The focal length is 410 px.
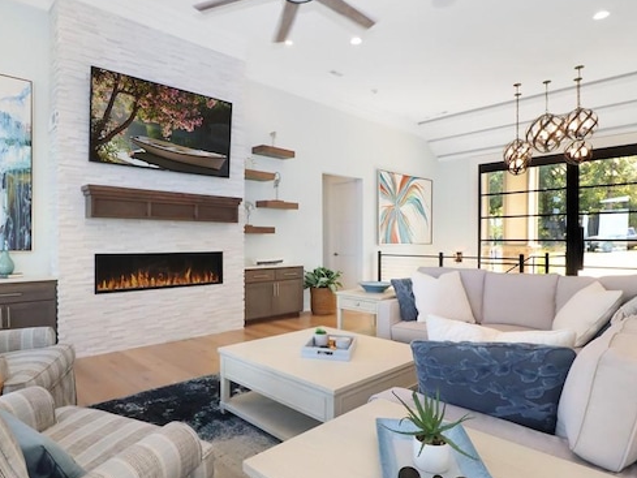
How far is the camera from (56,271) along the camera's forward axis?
3.75 m

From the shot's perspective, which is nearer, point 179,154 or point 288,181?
point 179,154

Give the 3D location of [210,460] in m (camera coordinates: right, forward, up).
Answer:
(-0.36, 1.33, -0.74)

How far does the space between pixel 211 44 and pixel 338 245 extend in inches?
161

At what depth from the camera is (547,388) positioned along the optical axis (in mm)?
1403

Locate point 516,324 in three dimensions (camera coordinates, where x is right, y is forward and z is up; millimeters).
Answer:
(1620, 3525, -715)

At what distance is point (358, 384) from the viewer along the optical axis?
2.09 metres

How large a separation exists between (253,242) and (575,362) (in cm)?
473

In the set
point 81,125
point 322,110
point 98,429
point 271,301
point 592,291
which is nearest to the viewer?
point 98,429

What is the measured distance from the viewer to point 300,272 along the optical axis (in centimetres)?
598

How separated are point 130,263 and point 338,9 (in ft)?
10.4

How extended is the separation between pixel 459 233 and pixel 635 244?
110 inches

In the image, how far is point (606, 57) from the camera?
18.6 ft

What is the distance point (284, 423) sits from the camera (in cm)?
234

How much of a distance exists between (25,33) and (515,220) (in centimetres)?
809

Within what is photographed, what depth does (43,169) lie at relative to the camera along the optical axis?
3.92 m

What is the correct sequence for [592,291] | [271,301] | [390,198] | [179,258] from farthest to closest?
1. [390,198]
2. [271,301]
3. [179,258]
4. [592,291]

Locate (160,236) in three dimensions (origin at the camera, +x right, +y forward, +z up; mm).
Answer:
(-1799, 4533, 29)

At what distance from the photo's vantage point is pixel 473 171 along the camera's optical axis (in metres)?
8.70

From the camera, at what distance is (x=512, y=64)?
19.0 ft

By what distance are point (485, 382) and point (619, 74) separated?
662cm

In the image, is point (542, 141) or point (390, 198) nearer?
point (542, 141)

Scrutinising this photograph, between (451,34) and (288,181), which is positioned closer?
(451,34)
